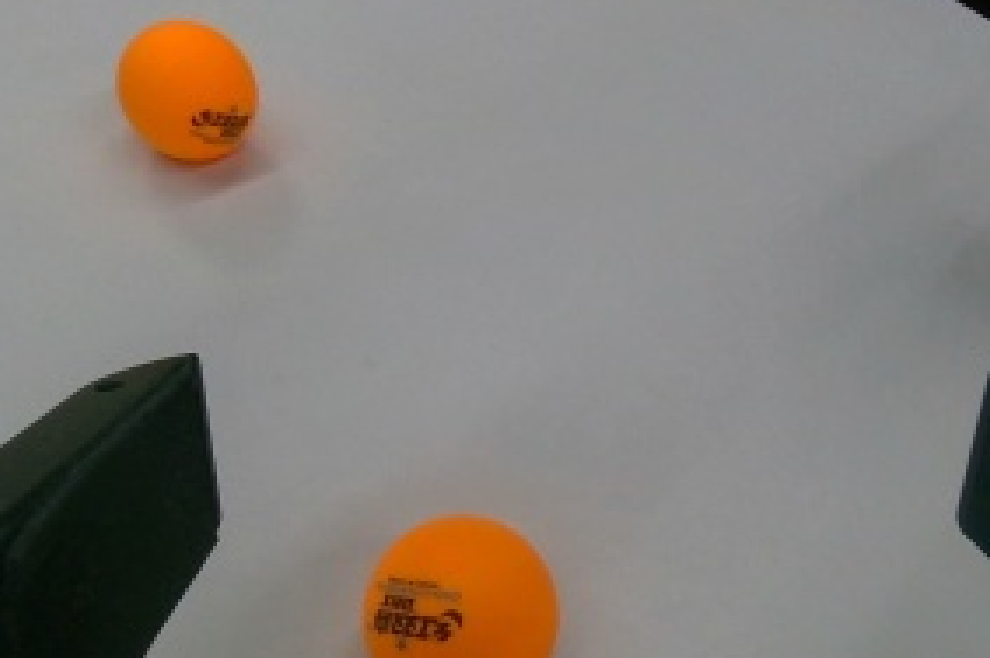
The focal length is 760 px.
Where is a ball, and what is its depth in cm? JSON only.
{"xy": [460, 596], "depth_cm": 14.0}
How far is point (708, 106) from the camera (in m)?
0.31
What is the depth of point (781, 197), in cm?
28.7
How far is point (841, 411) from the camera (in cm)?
23.4
